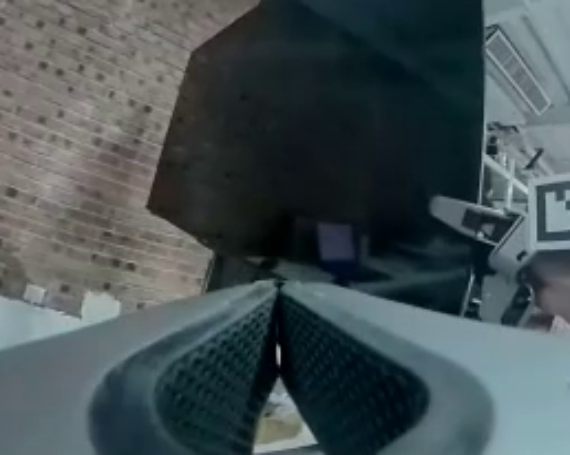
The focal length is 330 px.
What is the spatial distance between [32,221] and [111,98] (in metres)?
0.690

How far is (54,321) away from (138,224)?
62.5 cm

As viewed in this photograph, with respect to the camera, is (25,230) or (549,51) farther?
(549,51)

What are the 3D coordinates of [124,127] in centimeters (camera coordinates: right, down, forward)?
(-77.8, -45.3, 145.3)

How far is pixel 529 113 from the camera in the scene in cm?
261.6

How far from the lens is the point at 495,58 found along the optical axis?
6.419 feet

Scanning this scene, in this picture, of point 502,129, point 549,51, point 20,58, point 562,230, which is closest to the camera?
point 562,230

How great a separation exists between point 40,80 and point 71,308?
108.4 cm

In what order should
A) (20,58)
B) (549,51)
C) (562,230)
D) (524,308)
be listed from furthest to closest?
(549,51)
(20,58)
(524,308)
(562,230)

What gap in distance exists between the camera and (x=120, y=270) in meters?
1.578

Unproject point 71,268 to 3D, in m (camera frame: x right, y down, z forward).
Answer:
(-0.988, 0.240, 1.453)

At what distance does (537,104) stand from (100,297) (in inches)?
137.86

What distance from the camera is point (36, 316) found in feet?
4.576

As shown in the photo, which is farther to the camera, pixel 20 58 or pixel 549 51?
pixel 549 51

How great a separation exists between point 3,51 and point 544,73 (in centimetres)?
386.9

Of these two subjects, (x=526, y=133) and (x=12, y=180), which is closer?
(x=12, y=180)

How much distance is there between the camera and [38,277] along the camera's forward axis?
4.513 ft

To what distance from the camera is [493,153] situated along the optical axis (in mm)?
2304

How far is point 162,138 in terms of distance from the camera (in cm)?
156.1

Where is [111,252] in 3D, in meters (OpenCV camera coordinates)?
(-0.828, 0.155, 1.541)

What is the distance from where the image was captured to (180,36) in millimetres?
1491

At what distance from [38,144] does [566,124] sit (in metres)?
4.054

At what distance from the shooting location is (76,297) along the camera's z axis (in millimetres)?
1485
